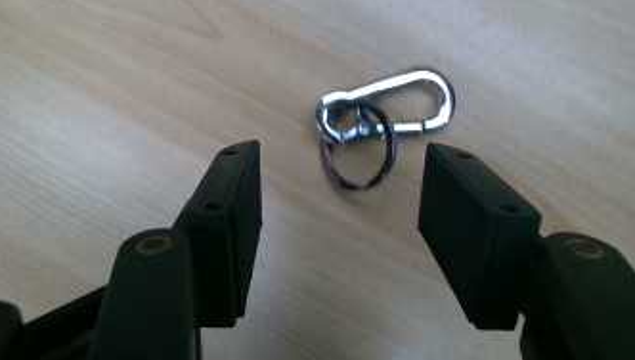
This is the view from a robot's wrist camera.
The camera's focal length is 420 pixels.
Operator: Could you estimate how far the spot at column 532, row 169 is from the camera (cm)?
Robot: 14.8
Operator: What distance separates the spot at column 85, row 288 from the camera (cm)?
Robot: 15.3
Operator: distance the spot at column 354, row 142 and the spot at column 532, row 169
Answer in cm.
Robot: 6.3
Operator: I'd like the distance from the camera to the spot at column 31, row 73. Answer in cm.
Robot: 14.9
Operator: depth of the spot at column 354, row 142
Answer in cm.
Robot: 14.7
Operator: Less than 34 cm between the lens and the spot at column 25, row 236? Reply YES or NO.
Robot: YES
